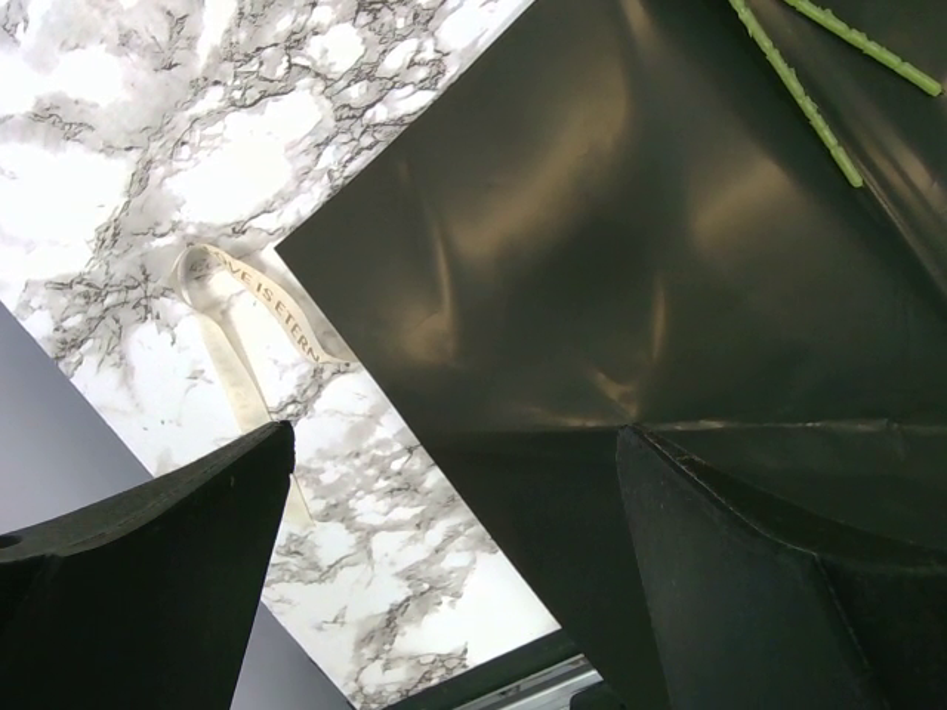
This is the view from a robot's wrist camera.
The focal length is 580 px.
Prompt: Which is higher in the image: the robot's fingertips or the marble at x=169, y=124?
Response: the marble at x=169, y=124

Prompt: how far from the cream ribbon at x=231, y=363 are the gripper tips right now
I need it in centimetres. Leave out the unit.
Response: 26.9

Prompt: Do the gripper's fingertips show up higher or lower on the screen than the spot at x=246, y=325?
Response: lower

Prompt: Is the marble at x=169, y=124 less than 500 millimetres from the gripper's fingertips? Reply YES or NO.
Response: YES

